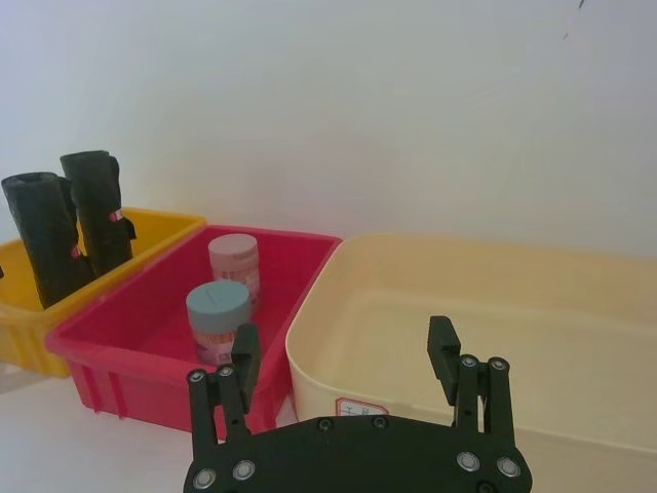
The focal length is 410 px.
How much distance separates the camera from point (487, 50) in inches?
15.85

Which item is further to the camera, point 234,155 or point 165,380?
point 234,155

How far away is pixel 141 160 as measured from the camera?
58.1cm

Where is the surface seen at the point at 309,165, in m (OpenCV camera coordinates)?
(-0.027, -0.103, 0.513)

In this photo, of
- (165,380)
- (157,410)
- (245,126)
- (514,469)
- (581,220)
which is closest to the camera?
(514,469)

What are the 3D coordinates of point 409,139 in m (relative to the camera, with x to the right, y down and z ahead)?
(0.090, -0.123, 0.460)

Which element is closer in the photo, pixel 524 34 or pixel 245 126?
pixel 524 34

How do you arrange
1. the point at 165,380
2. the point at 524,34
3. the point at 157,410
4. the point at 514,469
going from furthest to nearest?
1. the point at 524,34
2. the point at 157,410
3. the point at 165,380
4. the point at 514,469

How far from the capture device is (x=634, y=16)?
36.4 cm

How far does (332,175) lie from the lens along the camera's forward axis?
0.509 m

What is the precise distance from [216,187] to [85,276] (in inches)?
8.58

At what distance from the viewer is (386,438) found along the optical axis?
0.359 feet

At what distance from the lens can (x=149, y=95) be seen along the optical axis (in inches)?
20.93

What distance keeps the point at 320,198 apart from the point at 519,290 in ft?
0.858

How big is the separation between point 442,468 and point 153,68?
0.563 meters

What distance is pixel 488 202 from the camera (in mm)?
465

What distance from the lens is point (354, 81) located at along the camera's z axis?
449 millimetres

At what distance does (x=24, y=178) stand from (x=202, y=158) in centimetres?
22.4

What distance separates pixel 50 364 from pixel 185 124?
329mm

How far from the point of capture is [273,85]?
0.480 meters

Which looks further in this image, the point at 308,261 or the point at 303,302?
the point at 308,261

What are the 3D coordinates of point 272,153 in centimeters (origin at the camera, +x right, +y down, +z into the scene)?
(-7.5, -12.0, 52.1)

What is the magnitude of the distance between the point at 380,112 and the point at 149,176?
352 millimetres
